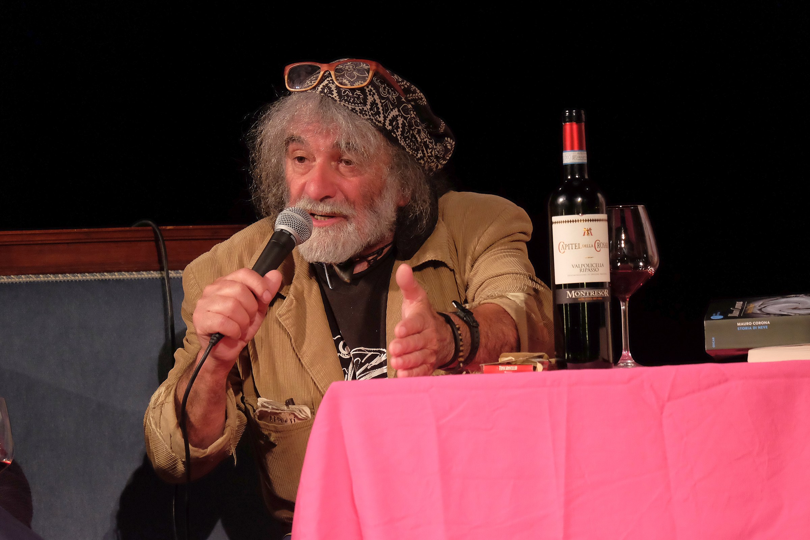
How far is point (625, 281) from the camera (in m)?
8.66
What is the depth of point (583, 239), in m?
8.58
